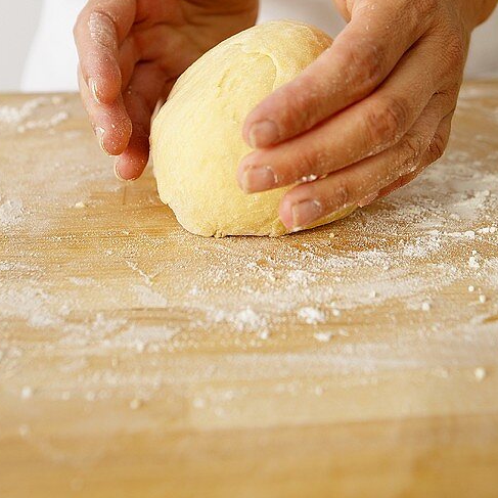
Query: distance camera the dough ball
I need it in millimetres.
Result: 695
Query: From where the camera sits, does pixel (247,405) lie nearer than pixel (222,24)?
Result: yes
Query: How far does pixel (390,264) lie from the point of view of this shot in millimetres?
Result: 651
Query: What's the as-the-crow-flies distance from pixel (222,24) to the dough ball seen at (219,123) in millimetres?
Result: 166
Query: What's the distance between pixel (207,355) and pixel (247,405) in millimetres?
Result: 41
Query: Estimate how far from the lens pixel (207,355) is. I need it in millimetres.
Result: 577
